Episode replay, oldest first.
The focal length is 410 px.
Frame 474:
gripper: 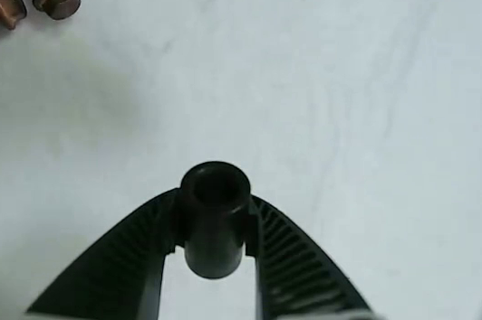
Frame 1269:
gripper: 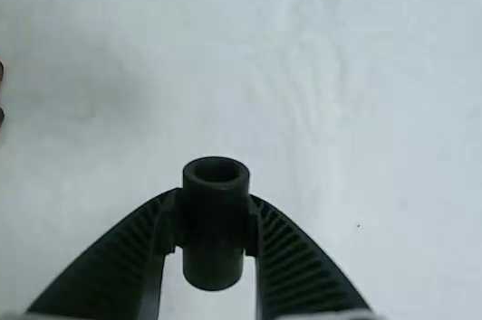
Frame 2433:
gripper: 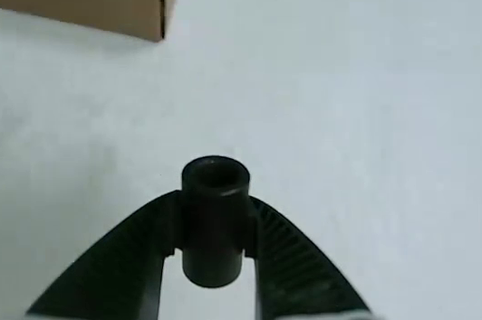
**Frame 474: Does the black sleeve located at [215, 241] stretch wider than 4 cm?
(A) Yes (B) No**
(B) No

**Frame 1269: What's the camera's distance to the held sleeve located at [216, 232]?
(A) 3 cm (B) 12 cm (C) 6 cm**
(B) 12 cm

